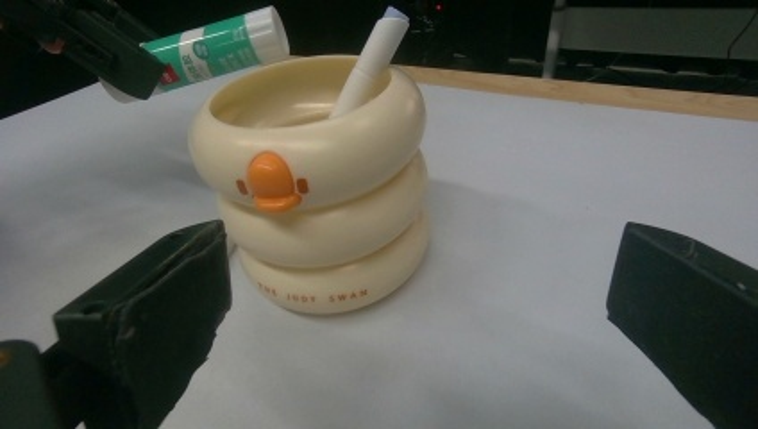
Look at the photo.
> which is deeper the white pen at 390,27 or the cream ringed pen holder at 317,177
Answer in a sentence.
Measured from the camera, the farther of the white pen at 390,27 and the cream ringed pen holder at 317,177 is the white pen.
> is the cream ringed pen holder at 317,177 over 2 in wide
yes
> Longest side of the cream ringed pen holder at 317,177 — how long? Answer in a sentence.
The length of the cream ringed pen holder at 317,177 is about 12.7 cm.
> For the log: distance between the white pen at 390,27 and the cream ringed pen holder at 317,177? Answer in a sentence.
Taking depth into account, the white pen at 390,27 and the cream ringed pen holder at 317,177 are 7.5 cm apart.
